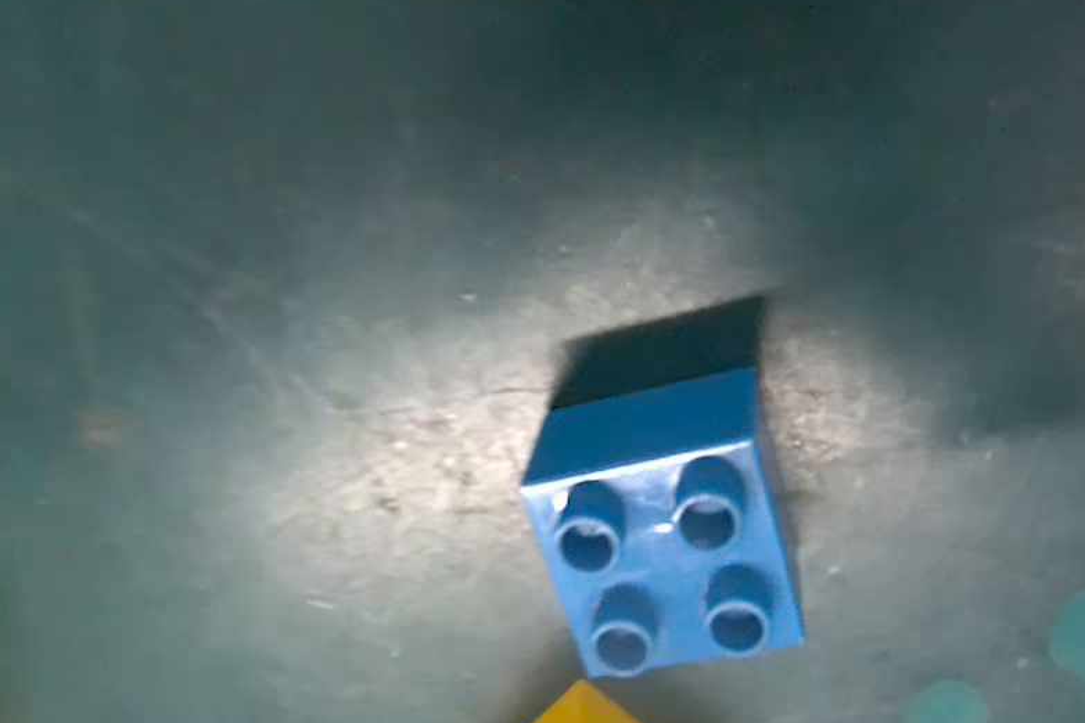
the blue brick z-depth (inches)	4.9
estimated width of the blue brick (inches)	1.2
